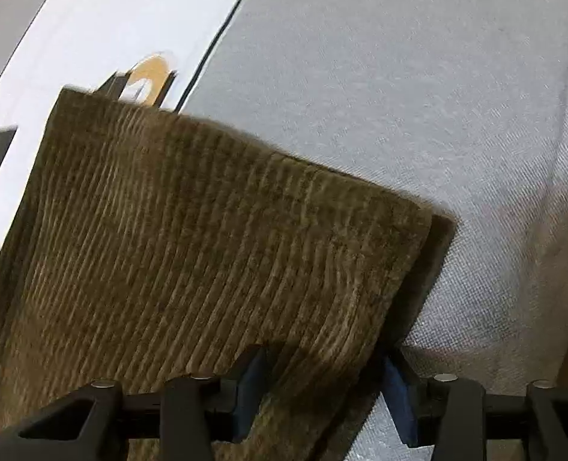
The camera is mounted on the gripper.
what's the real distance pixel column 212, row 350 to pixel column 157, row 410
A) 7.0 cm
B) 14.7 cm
A) 7.0 cm

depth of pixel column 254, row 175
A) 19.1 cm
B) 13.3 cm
A) 19.1 cm

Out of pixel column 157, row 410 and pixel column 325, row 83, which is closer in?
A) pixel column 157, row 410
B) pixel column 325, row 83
A) pixel column 157, row 410

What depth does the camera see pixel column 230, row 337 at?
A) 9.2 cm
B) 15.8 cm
B) 15.8 cm

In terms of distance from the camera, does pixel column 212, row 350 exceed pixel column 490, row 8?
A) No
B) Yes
A) No

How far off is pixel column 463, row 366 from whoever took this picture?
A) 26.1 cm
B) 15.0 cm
B) 15.0 cm

